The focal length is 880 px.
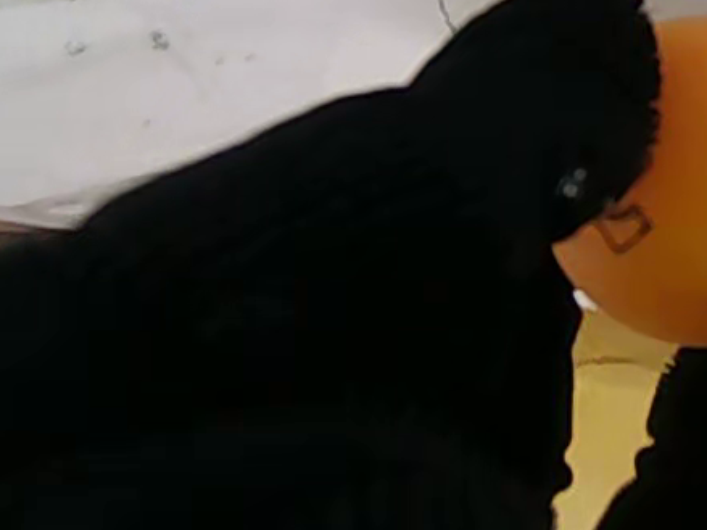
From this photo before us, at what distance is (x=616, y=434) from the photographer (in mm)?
444

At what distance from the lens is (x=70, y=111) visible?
0.302 meters

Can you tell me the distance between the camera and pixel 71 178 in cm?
37.7

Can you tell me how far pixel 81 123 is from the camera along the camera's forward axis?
0.309m

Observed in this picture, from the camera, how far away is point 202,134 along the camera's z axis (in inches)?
11.53

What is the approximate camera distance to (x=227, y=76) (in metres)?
0.245
